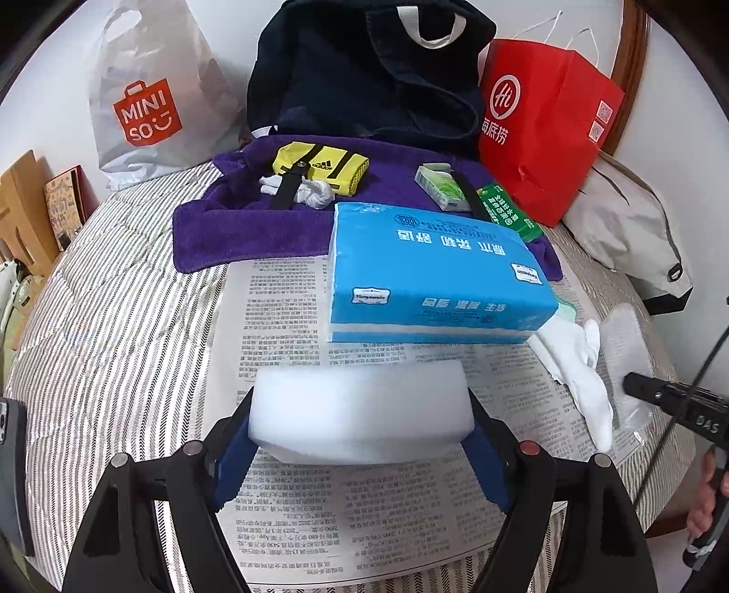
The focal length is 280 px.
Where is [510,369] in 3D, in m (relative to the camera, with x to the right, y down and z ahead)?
(0.113, 0.040, 0.185)

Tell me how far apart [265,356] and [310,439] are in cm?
9.2

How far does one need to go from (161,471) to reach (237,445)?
0.028 m

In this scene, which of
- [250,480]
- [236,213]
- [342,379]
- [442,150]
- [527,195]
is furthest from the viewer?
[442,150]

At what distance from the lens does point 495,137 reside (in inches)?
12.85

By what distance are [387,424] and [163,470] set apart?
0.252 feet

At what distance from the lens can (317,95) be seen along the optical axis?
1.077ft

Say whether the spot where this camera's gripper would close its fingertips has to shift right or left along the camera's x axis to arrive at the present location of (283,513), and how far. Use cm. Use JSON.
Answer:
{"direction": "left", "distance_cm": 3.8}

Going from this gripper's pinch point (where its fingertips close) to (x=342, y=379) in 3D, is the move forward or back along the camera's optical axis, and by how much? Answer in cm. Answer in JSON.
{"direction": "back", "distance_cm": 3.1}

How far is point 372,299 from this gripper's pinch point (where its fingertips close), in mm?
46

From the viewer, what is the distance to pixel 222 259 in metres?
0.210

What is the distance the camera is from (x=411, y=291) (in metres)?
0.144

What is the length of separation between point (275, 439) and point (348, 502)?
0.218ft

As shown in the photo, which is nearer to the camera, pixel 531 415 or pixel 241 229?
pixel 531 415

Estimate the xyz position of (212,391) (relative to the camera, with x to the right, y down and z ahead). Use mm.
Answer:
(-89, 45, 148)

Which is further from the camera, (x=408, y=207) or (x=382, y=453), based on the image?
(x=408, y=207)

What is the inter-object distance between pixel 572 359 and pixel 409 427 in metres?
0.167

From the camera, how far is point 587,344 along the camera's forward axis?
0.180 metres

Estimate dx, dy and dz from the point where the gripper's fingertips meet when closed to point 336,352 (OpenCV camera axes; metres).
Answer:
(-0.014, -0.012, 0.047)

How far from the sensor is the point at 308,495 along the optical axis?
12.1 centimetres

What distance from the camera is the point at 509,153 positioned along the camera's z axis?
30.3 centimetres

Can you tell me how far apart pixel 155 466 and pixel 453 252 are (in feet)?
0.592

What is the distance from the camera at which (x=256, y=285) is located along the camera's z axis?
203 mm

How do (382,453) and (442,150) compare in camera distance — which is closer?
(382,453)

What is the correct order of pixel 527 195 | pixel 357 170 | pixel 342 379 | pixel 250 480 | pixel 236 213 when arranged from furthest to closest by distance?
pixel 527 195, pixel 357 170, pixel 236 213, pixel 250 480, pixel 342 379

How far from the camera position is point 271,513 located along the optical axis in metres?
0.111

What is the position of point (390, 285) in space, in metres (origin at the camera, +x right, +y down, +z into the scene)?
(0.016, -0.016, 0.143)
